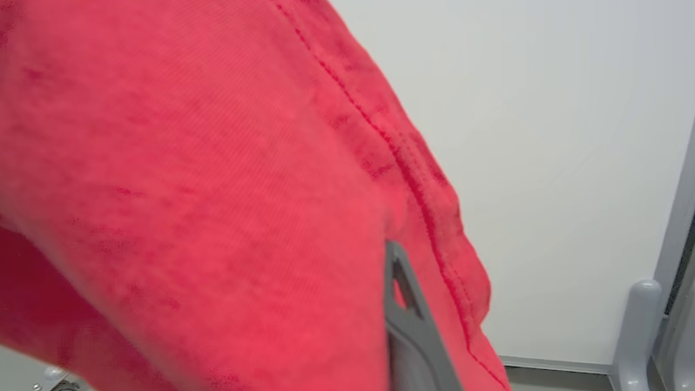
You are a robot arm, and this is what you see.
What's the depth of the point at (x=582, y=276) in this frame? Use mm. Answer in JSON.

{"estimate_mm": 586}

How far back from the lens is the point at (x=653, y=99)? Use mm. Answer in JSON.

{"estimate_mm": 480}

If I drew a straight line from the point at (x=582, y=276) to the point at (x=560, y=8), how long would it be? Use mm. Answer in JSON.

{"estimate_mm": 358}

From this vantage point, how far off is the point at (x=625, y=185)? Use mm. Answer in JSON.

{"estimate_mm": 523}

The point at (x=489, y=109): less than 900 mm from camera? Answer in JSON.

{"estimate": true}

